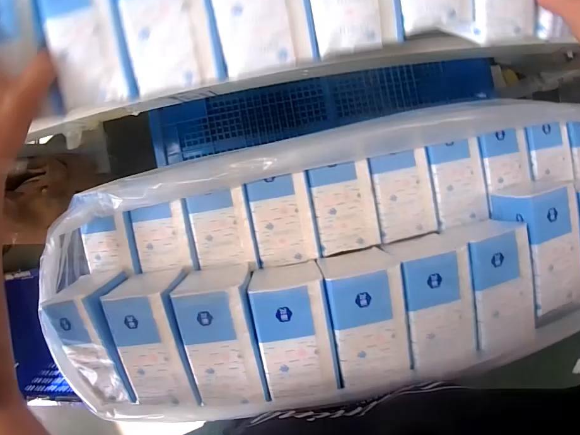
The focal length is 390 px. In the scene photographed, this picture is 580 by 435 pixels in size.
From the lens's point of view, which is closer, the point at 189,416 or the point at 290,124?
the point at 189,416

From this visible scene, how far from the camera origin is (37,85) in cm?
22.5

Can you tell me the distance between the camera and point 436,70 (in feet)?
2.558

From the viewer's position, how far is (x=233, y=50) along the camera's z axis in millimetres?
235

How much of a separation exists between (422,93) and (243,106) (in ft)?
1.305

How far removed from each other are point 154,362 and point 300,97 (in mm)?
637

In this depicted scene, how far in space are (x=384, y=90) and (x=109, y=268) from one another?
26.09 inches

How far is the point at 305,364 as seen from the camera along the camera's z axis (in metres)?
0.323

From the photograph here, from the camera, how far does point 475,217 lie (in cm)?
39.2

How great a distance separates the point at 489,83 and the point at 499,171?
1.765ft

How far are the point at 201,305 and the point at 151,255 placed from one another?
0.116 meters

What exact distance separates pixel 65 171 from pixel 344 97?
26.46 inches

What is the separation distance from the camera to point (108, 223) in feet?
1.278

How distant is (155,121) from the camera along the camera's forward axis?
0.794m

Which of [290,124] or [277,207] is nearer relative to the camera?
[277,207]

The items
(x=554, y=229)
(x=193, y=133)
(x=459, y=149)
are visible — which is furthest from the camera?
(x=193, y=133)

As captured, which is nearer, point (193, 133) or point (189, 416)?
point (189, 416)

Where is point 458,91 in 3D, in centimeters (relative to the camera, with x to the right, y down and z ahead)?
(38.6, -28.0, 78.9)

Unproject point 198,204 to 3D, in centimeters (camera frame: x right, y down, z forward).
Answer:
(-9.5, -1.3, 39.5)

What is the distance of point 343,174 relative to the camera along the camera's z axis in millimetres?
391

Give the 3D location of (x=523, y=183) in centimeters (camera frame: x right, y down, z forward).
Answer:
(26.7, -3.3, 38.7)

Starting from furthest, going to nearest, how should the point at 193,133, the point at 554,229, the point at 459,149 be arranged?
the point at 193,133, the point at 459,149, the point at 554,229

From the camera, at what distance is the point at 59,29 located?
0.701ft
